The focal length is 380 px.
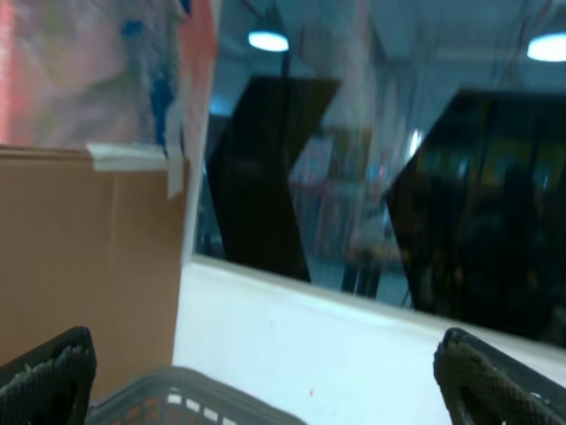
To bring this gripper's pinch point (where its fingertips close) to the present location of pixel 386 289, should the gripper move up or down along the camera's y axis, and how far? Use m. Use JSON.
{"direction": "down", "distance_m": 0.117}

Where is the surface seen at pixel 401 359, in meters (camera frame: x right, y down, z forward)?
(0.222, 0.277, 0.731)

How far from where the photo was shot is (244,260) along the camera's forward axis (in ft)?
2.815

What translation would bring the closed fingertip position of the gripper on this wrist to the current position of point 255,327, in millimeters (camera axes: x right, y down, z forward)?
(-56, 216, 736)

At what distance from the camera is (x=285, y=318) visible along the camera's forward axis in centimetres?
80.6

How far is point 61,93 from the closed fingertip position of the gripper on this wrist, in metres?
0.567

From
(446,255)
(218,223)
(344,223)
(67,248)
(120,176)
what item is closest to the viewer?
(67,248)

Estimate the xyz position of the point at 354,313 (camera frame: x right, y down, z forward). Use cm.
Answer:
(13.9, 19.8, 75.8)

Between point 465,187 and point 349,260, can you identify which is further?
point 349,260

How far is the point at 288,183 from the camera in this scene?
80.6cm

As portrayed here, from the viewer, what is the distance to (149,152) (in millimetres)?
704

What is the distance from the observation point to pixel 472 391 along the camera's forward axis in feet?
0.269

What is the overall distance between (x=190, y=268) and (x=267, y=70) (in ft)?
1.533

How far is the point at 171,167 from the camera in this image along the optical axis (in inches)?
30.28

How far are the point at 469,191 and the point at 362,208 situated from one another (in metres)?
0.190

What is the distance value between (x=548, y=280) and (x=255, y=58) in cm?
68.5

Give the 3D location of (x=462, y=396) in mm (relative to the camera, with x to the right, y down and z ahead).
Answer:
(40, 41, 86)

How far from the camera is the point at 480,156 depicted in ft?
2.241

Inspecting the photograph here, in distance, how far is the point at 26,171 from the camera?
49.5 centimetres

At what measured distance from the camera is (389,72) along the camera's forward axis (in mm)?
719

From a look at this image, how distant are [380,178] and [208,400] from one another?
49.0 centimetres

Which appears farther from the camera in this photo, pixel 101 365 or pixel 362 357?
pixel 362 357

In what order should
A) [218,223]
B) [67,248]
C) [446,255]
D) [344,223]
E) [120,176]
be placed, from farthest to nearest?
[218,223]
[344,223]
[446,255]
[120,176]
[67,248]

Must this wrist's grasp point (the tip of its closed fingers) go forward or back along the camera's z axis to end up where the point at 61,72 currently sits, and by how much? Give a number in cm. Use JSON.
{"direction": "forward", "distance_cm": 42.5}

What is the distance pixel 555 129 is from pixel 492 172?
0.114m

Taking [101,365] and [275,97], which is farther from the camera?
[275,97]

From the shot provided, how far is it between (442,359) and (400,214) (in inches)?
26.22
